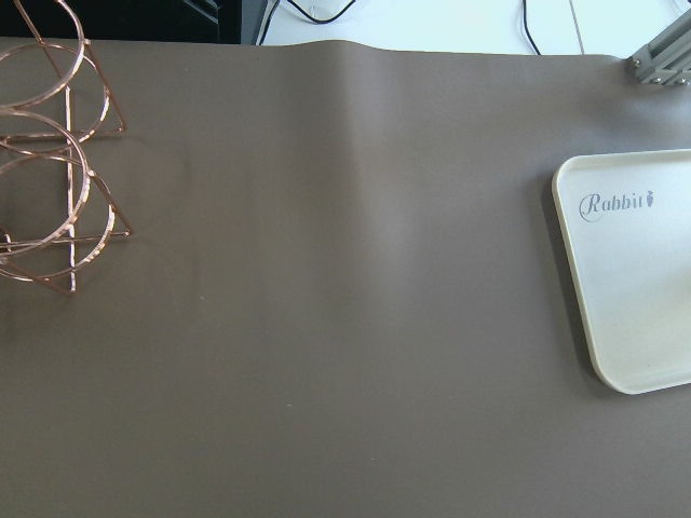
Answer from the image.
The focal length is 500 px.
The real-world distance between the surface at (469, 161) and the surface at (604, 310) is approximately 18.3 centimetres.
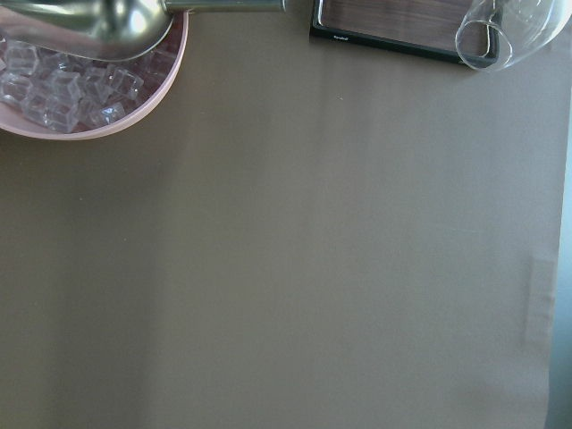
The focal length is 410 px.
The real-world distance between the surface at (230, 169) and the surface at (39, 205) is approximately 18.7 centimetres.
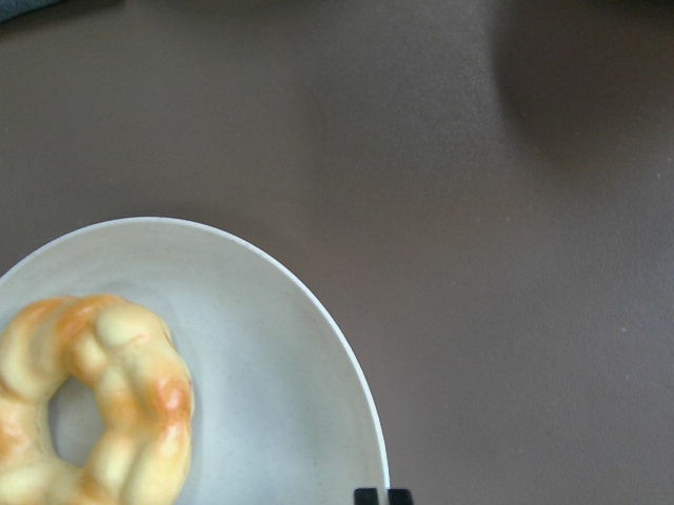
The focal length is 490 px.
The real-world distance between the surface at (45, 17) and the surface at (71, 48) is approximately 2.9 centimetres.
